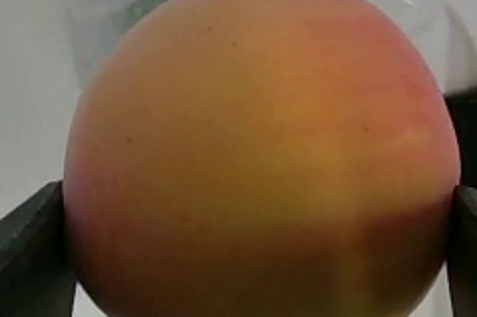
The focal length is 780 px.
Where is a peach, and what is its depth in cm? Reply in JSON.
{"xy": [262, 158], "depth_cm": 11.7}
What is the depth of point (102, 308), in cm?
13.0
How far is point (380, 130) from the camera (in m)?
0.124
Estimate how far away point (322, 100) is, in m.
0.121
